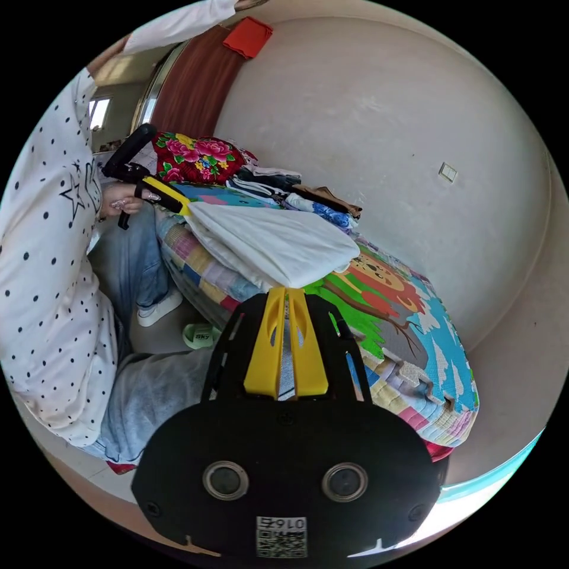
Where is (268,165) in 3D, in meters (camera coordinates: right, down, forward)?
(-0.167, -1.127, 1.257)

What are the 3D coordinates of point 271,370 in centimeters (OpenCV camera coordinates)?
(-0.7, 3.4, 6.5)

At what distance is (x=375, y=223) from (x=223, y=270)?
3.932 feet

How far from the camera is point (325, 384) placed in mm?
60

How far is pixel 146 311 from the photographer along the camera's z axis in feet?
2.268

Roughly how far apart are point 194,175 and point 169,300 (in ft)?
2.546

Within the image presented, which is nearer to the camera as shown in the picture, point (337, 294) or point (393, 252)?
point (337, 294)

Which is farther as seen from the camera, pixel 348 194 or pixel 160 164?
pixel 348 194

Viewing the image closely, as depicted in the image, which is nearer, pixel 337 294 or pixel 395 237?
pixel 337 294

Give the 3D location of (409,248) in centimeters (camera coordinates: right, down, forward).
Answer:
(93.9, -32.6, 105.2)

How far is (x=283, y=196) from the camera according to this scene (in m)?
1.000

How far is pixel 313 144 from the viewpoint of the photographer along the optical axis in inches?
40.34

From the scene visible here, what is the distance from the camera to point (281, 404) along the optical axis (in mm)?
49

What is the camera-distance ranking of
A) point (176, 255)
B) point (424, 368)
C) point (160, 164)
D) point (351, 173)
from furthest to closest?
point (351, 173) > point (160, 164) > point (176, 255) > point (424, 368)

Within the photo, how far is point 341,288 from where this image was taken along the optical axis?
386mm

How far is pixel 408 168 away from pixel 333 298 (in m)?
1.251

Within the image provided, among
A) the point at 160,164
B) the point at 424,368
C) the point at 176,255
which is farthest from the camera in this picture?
the point at 160,164

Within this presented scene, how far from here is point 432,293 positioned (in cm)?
73.8

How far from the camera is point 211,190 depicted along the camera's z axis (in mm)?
813

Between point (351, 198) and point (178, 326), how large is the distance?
1468 mm

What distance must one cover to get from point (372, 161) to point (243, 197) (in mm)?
960

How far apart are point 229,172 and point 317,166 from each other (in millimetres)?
689

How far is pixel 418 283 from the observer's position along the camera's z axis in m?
0.785
